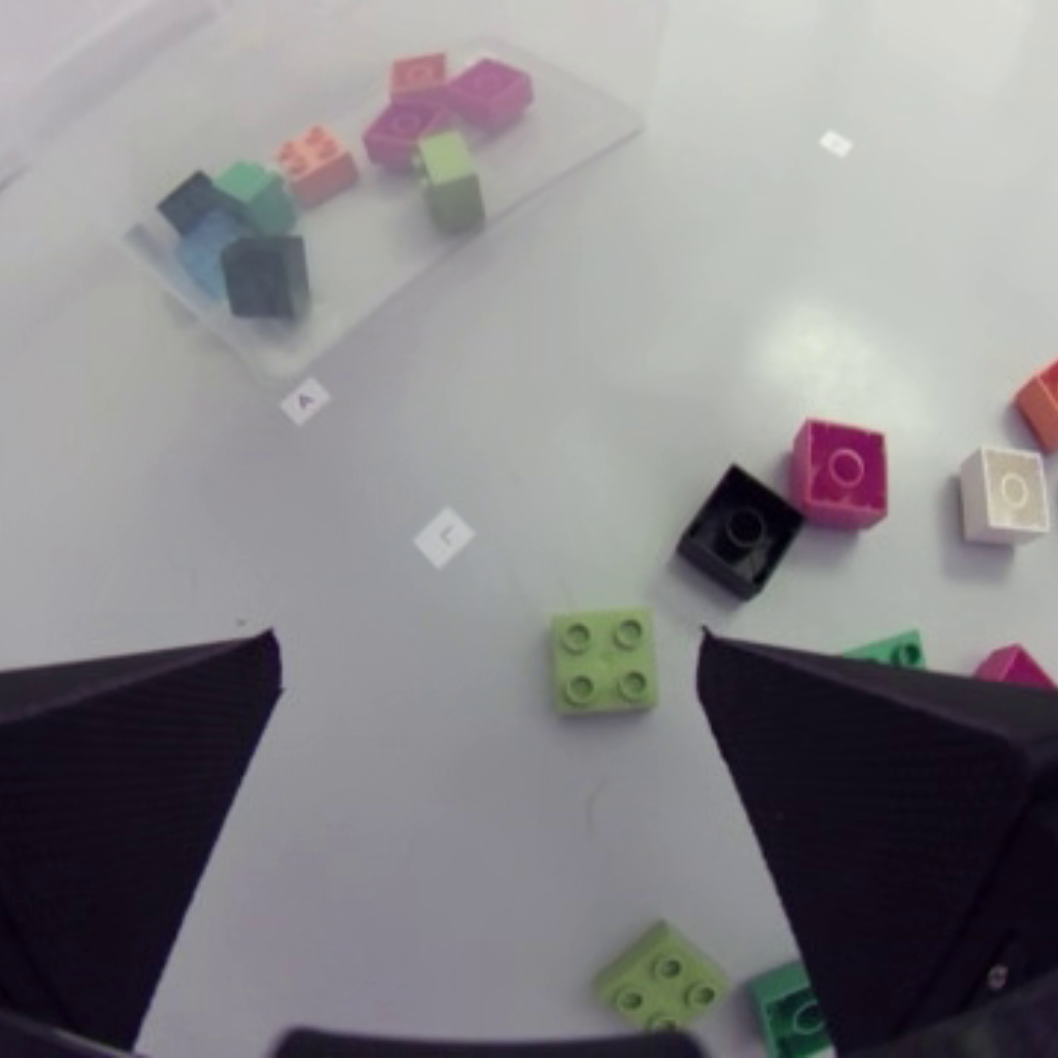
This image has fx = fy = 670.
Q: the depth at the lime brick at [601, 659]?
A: Approx. 7.8 inches
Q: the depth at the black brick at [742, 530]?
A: Approx. 8.3 inches
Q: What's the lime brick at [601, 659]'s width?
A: Approx. 1.2 inches
